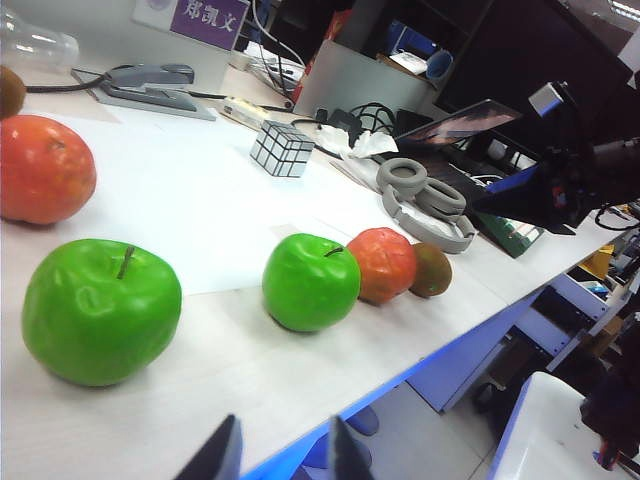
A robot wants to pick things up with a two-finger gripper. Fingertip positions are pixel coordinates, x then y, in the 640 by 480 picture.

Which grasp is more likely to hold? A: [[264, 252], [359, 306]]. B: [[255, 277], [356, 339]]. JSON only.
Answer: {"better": "A", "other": "slips"}

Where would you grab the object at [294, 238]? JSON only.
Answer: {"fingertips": [[263, 254], [359, 307]]}

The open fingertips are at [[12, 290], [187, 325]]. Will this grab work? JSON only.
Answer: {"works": true}

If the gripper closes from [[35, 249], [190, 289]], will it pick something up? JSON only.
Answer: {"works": false, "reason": "slips"}

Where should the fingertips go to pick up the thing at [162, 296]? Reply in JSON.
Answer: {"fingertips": [[11, 291], [187, 327]]}

